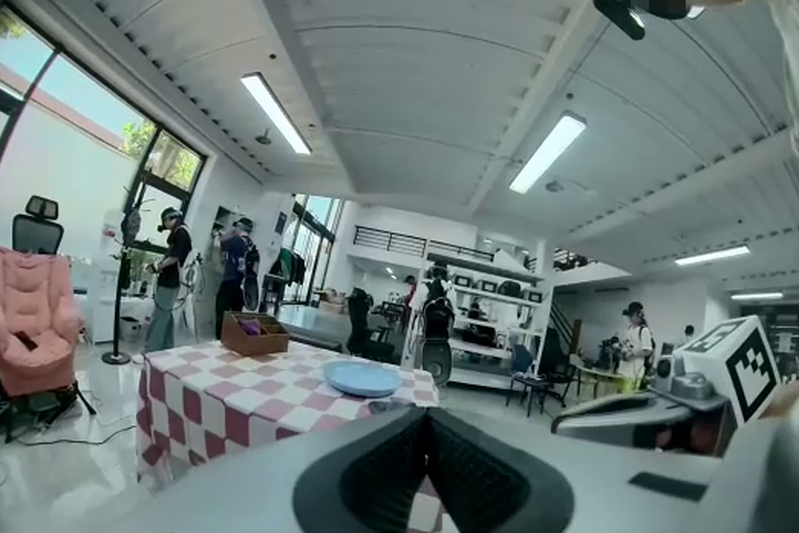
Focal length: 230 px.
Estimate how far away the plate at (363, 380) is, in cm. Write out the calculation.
Real size ≈ 23.4 cm
Opposite edges: (325, 376), (400, 384)
Apparent size = sqrt((400 - 325)^2 + (384 - 376)^2) = 75 px
Depth = focal length * real size / apparent size = 230 * 23.4 / 75 = 71.8 cm
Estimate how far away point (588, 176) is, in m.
2.221
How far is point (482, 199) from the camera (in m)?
3.221
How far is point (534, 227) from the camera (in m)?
3.740
